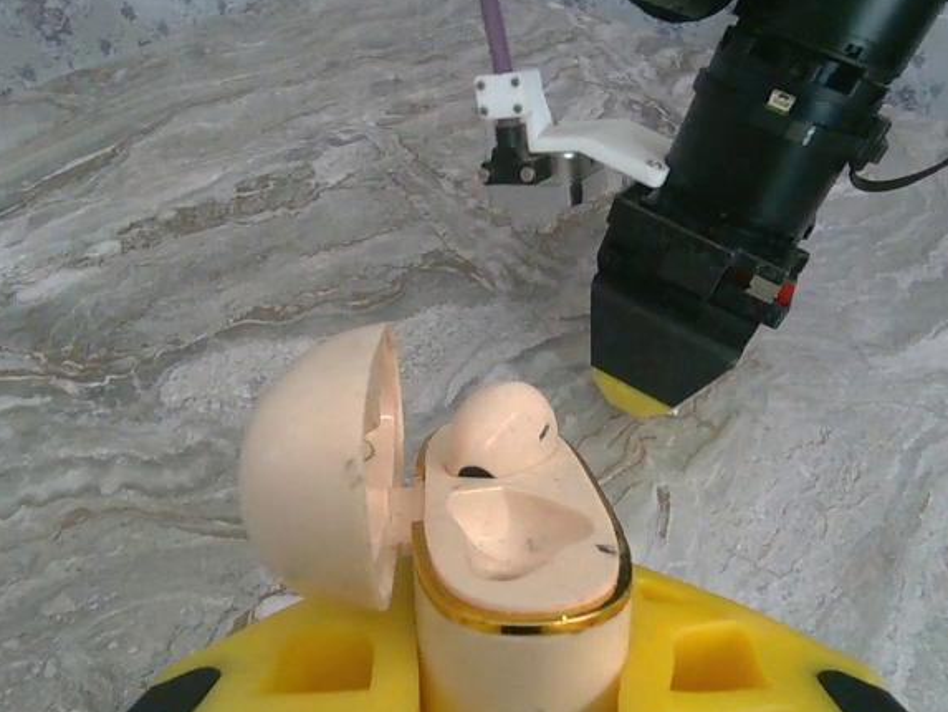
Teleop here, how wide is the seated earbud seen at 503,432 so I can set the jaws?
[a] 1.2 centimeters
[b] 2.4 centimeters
[a] 1.2 centimeters
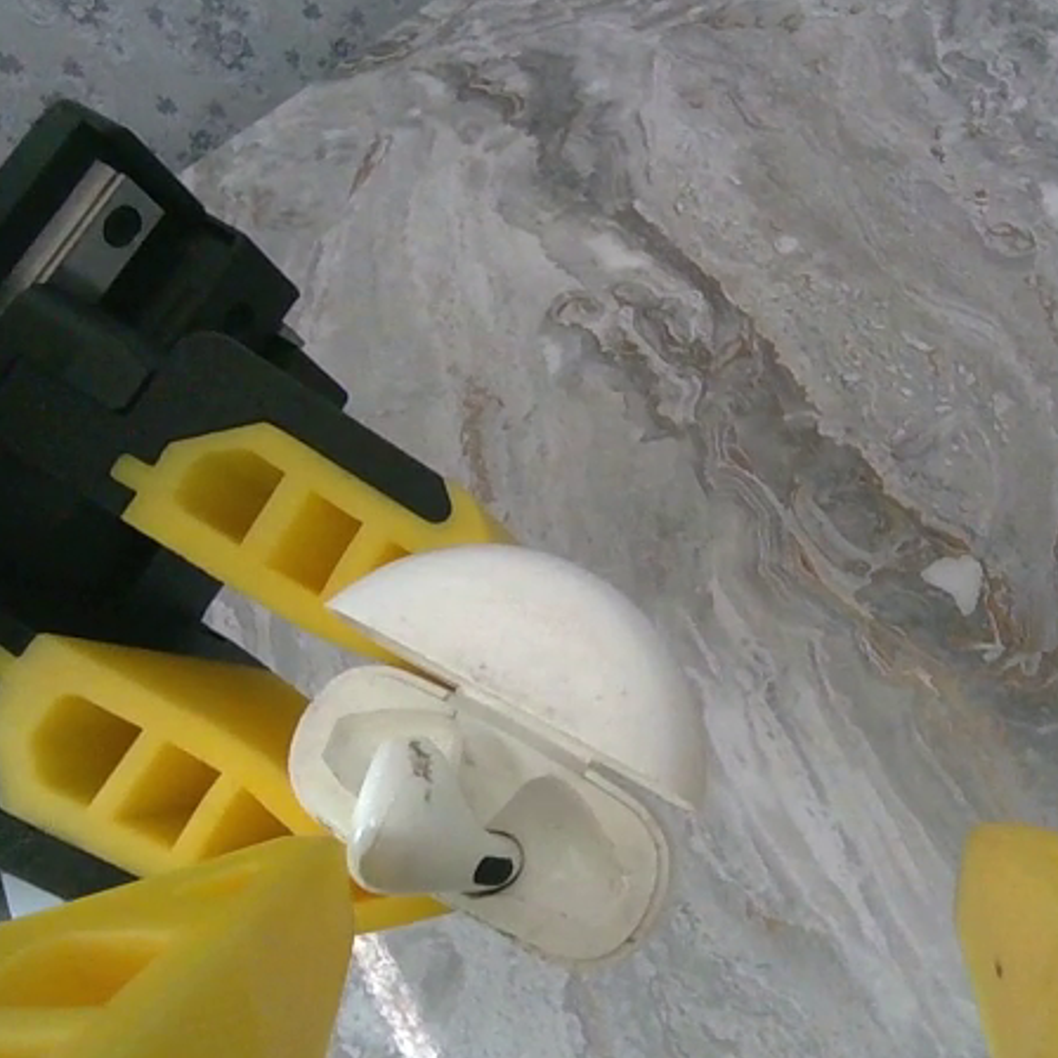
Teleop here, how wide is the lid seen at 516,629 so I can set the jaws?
1.7 centimeters
